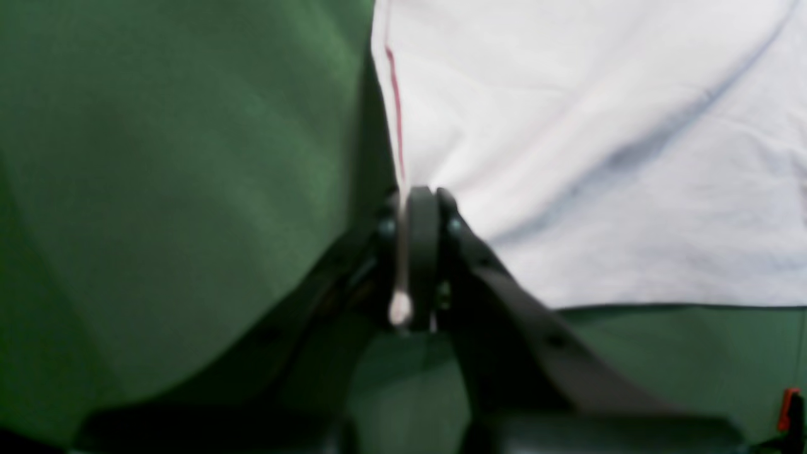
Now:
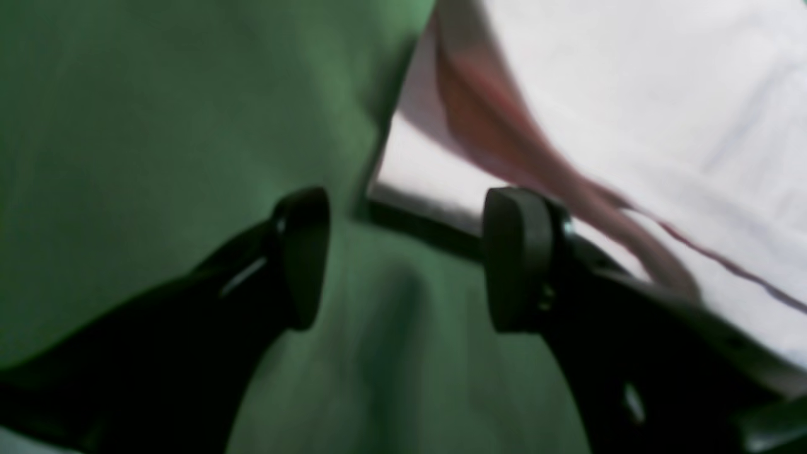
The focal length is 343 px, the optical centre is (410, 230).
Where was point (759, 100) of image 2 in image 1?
out of view
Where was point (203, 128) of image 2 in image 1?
[186, 42]
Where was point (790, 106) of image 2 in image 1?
out of view
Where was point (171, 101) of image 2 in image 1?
[157, 24]
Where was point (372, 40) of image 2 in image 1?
out of view
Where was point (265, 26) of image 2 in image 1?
out of view
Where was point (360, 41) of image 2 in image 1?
out of view
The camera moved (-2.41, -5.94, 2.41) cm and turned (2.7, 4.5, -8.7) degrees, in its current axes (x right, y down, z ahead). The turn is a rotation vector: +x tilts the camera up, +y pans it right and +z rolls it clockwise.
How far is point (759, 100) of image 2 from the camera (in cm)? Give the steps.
In image 1: out of view, so can't triangulate
Estimated depth ≈ 24.7 cm
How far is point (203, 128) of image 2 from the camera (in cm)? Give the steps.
In image 1: (186, 42)
Lens distortion: small
With the camera's turn undone = (186, 42) rotated by (-2.7, -4.5, 8.7) degrees = (184, 19)
Disparity in y = 19 − 128 = -109 px
Pixels from centre = 19 − 230 = -211 px
Depth = (focal length × move down − pixels from centre × move ahead) / disparity = (343 × (-5.94) − (-211) × 2.41) / (-109) = (-2037.42 − (-508.51)) / (-109) = -1528.91 / (-109) = 14.0 cm
